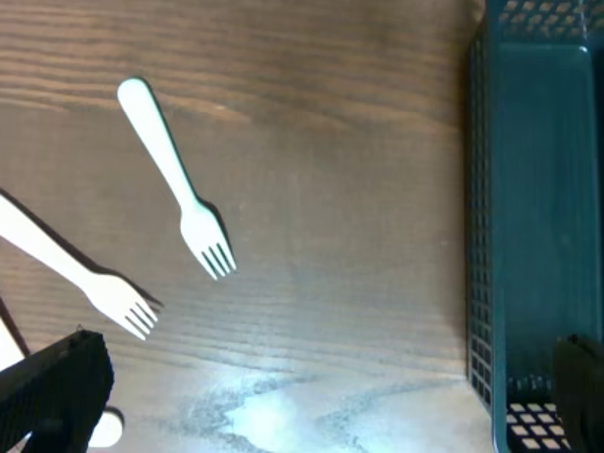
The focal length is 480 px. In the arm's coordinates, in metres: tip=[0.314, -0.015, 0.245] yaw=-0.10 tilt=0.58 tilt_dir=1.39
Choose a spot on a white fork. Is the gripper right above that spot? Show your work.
White fork: at (202, 231)
Spot straight below the gripper: (304, 276)
Gap right in the picture ≈ -0.075 m
Gap up in the picture ≈ 0.032 m
Picture right, in the arm's axes = (cos(yaw), sin(yaw)) = (cos(-0.10), sin(-0.10)) = (0.995, -0.100)
Picture up, in the arm's axes = (-sin(yaw), cos(yaw)) = (0.100, 0.995)
Move = gap right * picture right + gap up * picture up = -0.075 * (0.995, -0.100) + 0.032 * (0.100, 0.995) = (-0.071, 0.039) m
New position = tip + move = (0.314, -0.015) + (-0.071, 0.039) = (0.243, 0.024) m
Distance to move = sqrt((-0.071)^2 + 0.039^2) = 0.081 m
Lined up (within 0.02 m)? 0.081 >= 0.02, so no
